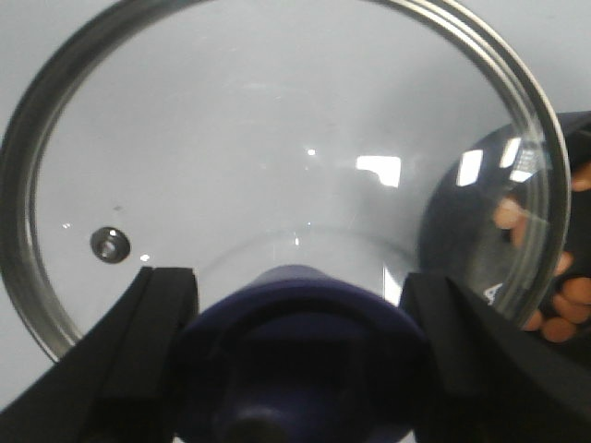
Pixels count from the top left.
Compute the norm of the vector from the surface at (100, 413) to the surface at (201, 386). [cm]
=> approximately 2.3 centimetres
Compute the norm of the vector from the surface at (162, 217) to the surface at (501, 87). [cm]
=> approximately 20.6 centimetres
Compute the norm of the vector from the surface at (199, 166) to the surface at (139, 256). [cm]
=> approximately 6.7 centimetres
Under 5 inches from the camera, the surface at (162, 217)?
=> no
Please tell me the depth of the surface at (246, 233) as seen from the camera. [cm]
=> approximately 29.1 centimetres
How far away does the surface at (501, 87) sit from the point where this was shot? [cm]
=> approximately 22.7 centimetres
